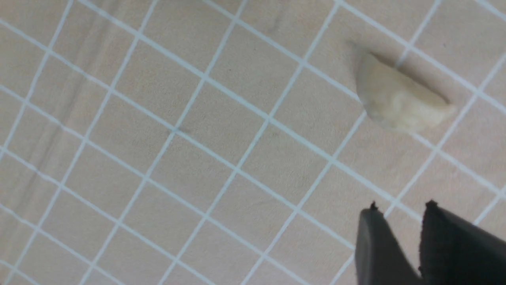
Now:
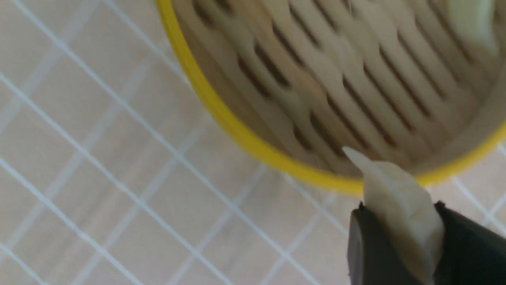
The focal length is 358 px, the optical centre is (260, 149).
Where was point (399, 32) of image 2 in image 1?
out of view
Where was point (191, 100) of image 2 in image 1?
out of view
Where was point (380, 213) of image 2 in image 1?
on the gripper
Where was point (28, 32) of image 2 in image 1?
out of view
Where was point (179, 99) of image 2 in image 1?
out of view
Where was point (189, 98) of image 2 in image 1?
out of view
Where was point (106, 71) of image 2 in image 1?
out of view
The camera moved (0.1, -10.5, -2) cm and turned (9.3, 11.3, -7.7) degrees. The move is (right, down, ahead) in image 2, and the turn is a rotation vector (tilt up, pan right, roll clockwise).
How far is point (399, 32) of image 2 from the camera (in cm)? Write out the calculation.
Same point in image 1: out of view, so can't triangulate
Depth ~ 21.6 cm
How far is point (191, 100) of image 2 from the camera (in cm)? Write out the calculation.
Same point in image 1: out of view, so can't triangulate
Depth ~ 23.9 cm
